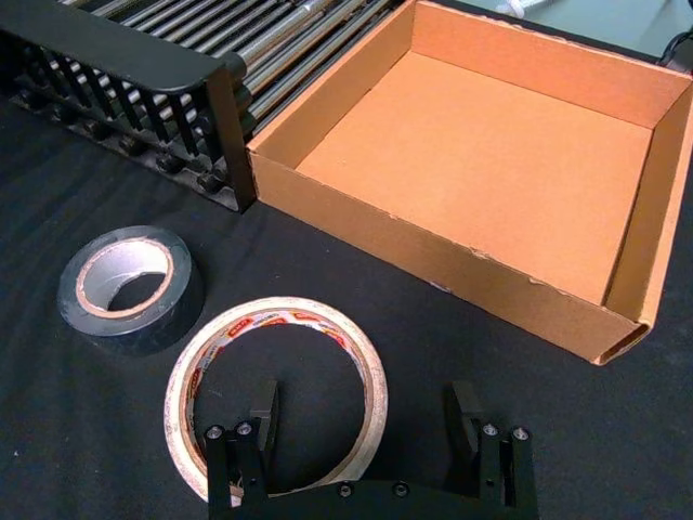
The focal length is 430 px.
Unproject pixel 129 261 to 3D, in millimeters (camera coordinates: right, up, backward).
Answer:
(-109, 2, -210)

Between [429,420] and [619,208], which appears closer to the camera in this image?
[429,420]

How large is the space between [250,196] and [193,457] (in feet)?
0.453

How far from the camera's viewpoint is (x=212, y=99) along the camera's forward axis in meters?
0.182

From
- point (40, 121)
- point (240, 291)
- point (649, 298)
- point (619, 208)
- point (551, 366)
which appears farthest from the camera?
point (40, 121)

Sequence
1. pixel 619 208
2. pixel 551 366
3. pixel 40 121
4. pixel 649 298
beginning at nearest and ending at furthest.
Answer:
1. pixel 649 298
2. pixel 551 366
3. pixel 619 208
4. pixel 40 121

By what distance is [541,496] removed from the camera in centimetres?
16.4

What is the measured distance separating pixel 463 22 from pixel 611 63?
0.345ft

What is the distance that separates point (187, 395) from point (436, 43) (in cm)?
30.9

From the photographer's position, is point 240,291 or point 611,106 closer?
point 240,291

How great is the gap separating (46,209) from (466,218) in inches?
9.55

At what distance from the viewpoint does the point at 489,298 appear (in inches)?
7.90

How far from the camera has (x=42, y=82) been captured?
0.277 meters

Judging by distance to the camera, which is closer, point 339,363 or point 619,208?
point 339,363

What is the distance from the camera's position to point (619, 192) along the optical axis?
258 mm

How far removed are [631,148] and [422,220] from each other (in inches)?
6.32

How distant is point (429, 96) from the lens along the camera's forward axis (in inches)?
12.21

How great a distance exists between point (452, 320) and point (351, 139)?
0.464ft

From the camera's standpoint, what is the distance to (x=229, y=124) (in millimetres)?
198

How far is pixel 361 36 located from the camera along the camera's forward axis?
0.955 feet

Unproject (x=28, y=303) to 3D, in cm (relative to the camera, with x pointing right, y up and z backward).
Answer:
(-15.8, -1.9, -20.9)

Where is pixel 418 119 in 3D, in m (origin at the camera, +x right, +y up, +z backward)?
(0.048, 0.102, -0.295)

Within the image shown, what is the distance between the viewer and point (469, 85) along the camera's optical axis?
1.052 ft
